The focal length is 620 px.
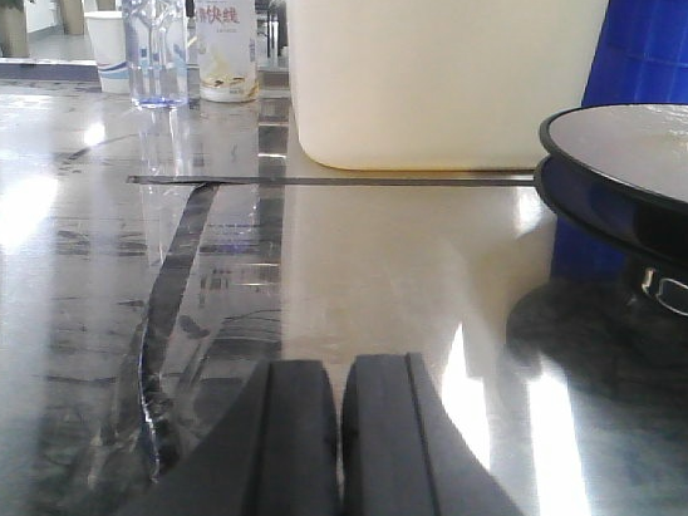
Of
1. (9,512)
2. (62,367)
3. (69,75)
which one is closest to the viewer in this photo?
(9,512)

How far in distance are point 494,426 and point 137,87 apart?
560 mm

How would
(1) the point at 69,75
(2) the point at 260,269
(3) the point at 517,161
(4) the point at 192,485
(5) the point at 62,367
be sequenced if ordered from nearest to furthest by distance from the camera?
(4) the point at 192,485 → (5) the point at 62,367 → (2) the point at 260,269 → (3) the point at 517,161 → (1) the point at 69,75

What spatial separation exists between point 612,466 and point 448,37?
0.316 m

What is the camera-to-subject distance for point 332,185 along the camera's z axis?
45.3 cm

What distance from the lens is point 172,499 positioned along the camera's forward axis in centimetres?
7.1

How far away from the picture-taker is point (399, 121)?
0.456m

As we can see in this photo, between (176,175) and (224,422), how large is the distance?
1.299 ft

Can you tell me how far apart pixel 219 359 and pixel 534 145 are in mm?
326

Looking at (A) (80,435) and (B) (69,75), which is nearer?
(A) (80,435)

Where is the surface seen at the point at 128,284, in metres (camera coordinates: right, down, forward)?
(-0.108, 0.013, 0.310)

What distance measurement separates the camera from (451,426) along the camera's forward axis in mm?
89

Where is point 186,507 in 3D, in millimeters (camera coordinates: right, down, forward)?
(-17, 28, 69)

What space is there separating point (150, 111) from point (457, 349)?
49.2 centimetres

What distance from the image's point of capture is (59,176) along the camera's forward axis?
451 millimetres

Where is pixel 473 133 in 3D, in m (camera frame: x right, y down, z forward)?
(0.097, -0.093, 0.468)

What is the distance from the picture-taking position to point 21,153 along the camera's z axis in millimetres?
499

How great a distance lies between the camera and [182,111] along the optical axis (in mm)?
649

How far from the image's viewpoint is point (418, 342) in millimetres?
271

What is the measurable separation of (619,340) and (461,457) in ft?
0.729

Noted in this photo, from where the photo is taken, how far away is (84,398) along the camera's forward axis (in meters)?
0.229

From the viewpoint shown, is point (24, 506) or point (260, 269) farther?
point (260, 269)

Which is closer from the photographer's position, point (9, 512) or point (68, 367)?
point (9, 512)
